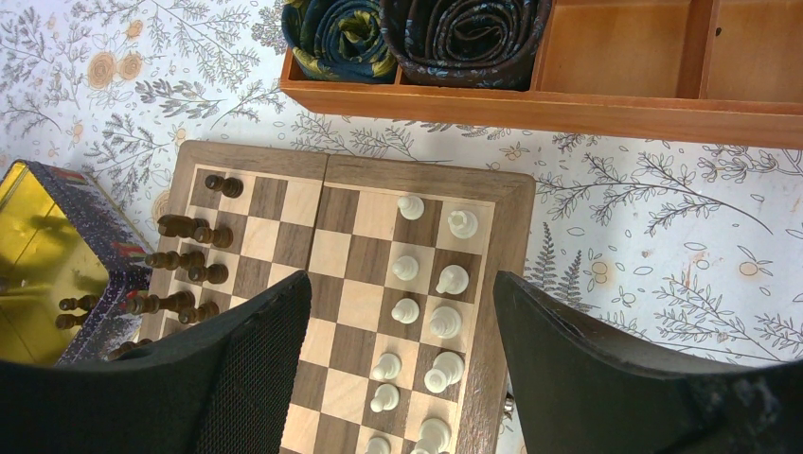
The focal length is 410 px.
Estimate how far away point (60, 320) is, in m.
0.344
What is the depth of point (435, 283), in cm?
26.1
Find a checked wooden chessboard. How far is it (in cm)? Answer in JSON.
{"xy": [313, 218], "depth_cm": 29.2}
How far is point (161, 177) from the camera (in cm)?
37.5
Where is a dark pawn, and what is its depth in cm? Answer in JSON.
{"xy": [222, 184], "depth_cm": 30.1}
